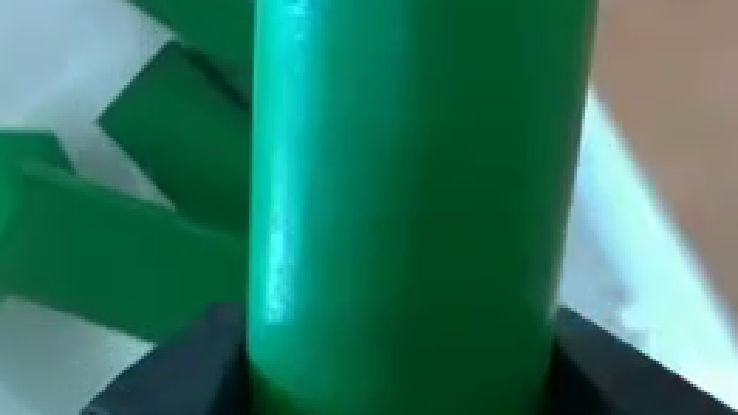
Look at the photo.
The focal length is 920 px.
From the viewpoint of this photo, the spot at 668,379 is 3.4 in away.
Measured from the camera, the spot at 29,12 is 8.2 in away.
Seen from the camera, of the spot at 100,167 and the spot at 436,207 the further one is the spot at 100,167.
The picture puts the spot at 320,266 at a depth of 3.1 in.
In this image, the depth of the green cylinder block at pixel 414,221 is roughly 3.0 in.
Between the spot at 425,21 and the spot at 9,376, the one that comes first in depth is the spot at 425,21.
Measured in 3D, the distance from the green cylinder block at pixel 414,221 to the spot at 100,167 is 5.8 in.
